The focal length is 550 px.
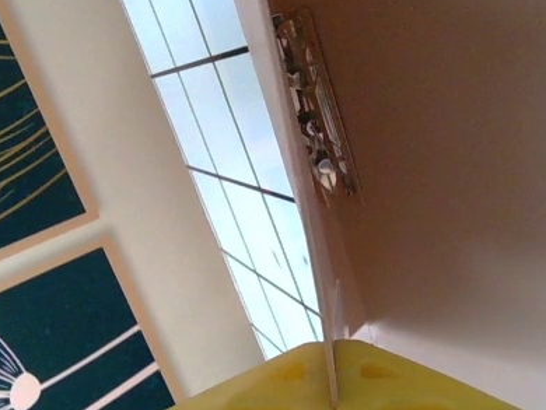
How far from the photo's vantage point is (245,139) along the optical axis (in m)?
0.393

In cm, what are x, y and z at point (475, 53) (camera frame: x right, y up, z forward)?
(6.3, 4.7, 16.4)

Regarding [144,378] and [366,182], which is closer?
[366,182]

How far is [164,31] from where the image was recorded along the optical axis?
0.459 metres

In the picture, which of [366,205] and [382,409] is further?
[366,205]

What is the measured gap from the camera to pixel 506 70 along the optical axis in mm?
156

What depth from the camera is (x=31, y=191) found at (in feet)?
1.992

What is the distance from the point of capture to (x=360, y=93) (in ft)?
0.839

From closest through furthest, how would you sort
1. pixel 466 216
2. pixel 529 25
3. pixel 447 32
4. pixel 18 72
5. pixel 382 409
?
pixel 382 409 → pixel 529 25 → pixel 447 32 → pixel 466 216 → pixel 18 72

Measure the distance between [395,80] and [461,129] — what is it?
0.038m

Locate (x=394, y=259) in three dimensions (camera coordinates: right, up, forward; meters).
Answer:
(0.063, -0.028, 0.286)

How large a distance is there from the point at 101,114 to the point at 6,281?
0.664ft

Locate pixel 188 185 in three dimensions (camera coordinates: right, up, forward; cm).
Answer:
(-9.7, 2.4, 65.5)

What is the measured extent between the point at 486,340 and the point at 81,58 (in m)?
0.521

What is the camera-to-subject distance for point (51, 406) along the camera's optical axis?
2.118 ft

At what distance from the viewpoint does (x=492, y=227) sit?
20.3cm

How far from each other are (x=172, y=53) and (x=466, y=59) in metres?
0.338

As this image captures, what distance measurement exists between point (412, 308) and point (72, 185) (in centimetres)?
45.0

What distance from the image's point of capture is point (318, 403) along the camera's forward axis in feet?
0.234

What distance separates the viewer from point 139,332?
2.189ft

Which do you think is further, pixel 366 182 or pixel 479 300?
pixel 366 182

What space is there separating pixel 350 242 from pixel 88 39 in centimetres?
42.3

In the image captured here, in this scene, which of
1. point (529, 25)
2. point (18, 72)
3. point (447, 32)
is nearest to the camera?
point (529, 25)
